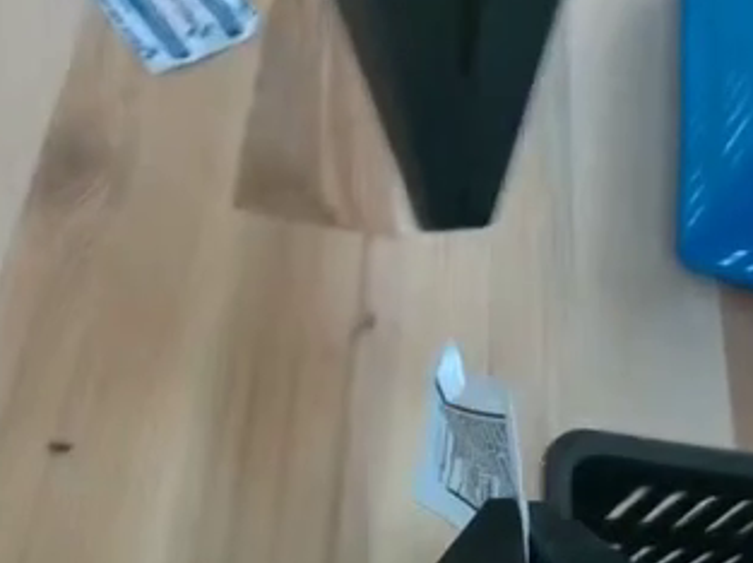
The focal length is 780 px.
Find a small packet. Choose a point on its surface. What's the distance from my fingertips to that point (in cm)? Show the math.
Where the fingertips would meet: pixel (521, 528), depth ≈ 10.9 cm
Small packet: pixel (181, 10), depth ≈ 20.2 cm
Forward = object depth - fingertip depth = 20.2 - 10.9 = 9.3 cm
Right of the fingertips ≈ -7.9 cm
Down from the fingertips ≈ -11.9 cm
Straight-line distance = √(forward² + right² + down²) = √(9.3² + (-7.9)² + (-11.9)²) = 17.0 cm
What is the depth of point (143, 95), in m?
0.190
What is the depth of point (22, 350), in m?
0.160
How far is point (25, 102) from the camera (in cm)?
18.0
